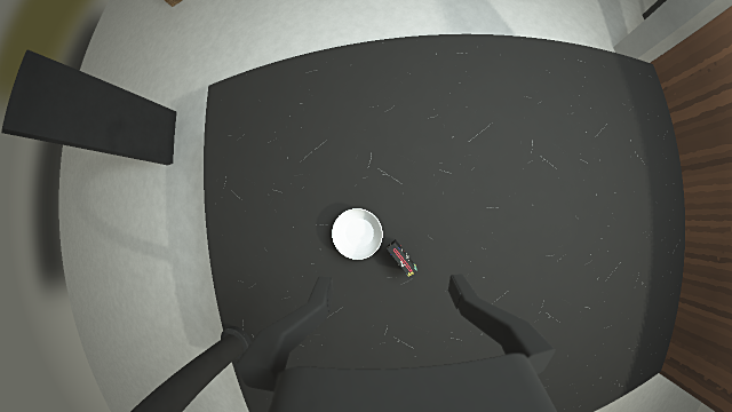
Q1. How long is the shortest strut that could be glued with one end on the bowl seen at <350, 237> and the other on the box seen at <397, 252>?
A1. 0.5 inches.

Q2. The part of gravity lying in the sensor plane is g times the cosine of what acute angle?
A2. 82 degrees.

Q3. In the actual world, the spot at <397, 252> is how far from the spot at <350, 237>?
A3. 4.2 inches.

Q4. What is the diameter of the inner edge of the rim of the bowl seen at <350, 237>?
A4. 3.7 inches.

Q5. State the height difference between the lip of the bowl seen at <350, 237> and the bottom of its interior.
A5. 1.2 inches.

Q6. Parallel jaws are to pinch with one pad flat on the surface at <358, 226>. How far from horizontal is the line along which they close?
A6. 89 degrees.

